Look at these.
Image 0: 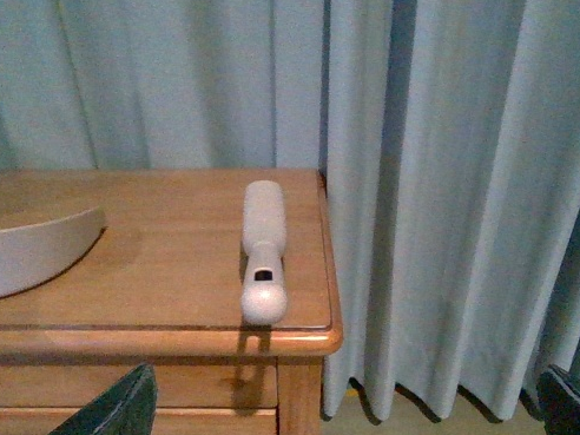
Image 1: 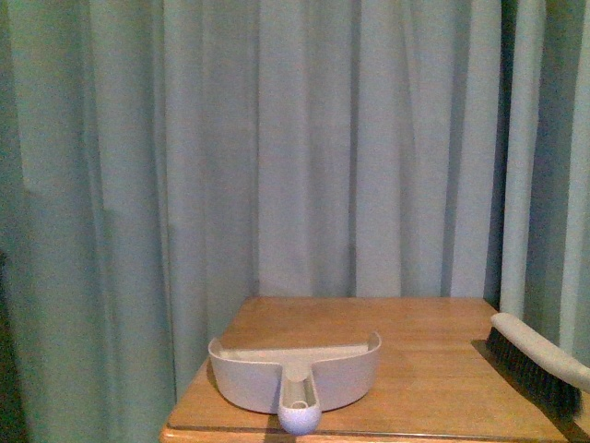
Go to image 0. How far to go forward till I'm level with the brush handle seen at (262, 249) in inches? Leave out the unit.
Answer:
8.7
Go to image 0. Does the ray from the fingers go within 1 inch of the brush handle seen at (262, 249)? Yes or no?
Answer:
No
